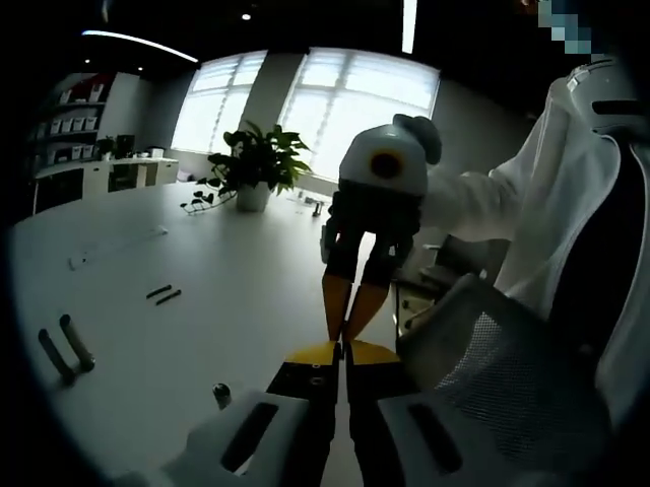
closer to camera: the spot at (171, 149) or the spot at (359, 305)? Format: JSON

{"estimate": "spot at (359, 305)"}

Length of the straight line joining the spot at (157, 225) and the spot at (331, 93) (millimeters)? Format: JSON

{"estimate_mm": 2547}

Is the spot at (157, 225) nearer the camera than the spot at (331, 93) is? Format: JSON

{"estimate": true}

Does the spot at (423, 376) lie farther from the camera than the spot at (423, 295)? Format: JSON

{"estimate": false}

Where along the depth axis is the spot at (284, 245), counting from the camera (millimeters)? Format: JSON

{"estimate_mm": 583}

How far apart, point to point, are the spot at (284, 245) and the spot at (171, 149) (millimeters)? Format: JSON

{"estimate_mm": 4119}

